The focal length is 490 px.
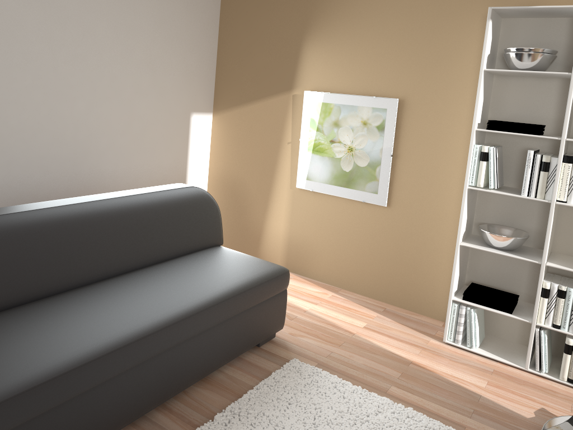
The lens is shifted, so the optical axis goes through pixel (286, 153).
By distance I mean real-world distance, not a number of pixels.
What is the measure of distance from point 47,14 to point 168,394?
8.02ft

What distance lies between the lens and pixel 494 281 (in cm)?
334

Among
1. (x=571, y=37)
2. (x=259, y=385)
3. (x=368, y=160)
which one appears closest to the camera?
(x=259, y=385)

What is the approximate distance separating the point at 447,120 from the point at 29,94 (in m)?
2.82

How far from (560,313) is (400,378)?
1010 mm

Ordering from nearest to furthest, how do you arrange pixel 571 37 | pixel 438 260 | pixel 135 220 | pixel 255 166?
pixel 135 220, pixel 571 37, pixel 438 260, pixel 255 166

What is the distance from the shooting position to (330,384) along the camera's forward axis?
8.48ft

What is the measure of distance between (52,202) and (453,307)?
251 centimetres

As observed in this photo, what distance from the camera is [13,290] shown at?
2184 millimetres

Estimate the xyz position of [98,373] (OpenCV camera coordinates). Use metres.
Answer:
(-0.73, 0.85, 1.90)

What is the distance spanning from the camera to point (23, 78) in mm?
3144

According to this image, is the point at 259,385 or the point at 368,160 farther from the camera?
the point at 368,160

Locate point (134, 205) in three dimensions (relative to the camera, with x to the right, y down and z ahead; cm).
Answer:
(-89, 30, 288)

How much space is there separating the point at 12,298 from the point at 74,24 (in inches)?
77.2

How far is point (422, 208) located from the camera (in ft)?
11.8

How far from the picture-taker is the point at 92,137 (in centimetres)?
362

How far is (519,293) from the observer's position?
3.25 metres

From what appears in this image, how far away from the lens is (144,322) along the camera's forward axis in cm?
217

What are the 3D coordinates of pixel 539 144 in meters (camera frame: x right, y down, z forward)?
(1.62, -0.06, 3.14)

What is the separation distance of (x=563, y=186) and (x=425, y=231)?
3.37ft

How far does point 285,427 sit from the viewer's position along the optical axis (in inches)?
87.5

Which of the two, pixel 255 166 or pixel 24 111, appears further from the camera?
pixel 255 166

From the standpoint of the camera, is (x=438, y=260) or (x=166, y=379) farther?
(x=438, y=260)
